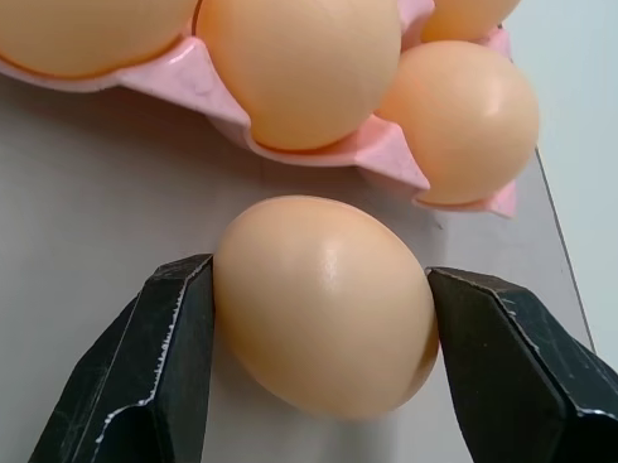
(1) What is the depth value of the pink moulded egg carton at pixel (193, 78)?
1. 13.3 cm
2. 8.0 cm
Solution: 2
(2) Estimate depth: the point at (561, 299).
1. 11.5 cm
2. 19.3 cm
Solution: 2
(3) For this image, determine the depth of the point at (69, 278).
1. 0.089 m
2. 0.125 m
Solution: 1
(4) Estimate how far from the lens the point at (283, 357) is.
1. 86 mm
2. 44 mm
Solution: 1
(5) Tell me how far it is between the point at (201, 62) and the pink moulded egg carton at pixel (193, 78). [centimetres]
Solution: 0.3 cm
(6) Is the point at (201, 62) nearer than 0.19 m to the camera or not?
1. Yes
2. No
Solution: 1
